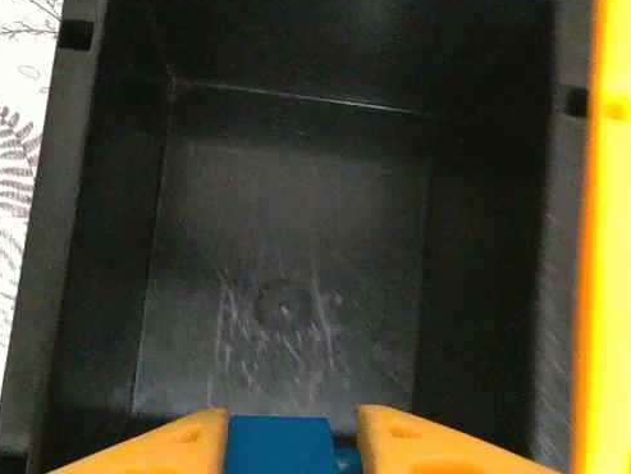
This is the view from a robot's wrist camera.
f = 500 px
Q1. Taking depth into account, what's the distance between point (577, 13) and the black bin @ (292, 261), in millimeters?
A1. About 110 mm, straight-line.

Q2. Taking depth into account, what's the distance between point (380, 163) and point (168, 246), in millimeters?
A2. About 84 mm, straight-line.

Q3. Taking depth into account, what's the distance between point (15, 223) and point (39, 422), in millimeters?
A3. About 101 mm, straight-line.

Q4. Taking depth into account, what's the distance between point (338, 92) and point (169, 408), in millimeters?
A4. About 127 mm, straight-line.

Q5. Distance of the black bin @ (292, 261) from the lens, in millimeters?
A5. The camera is 180 mm from the black bin @ (292, 261).

Q6. quick q: point (39, 422) farther from cam than point (380, 163)? Write 1 for yes and 0 for no.
A6. 0

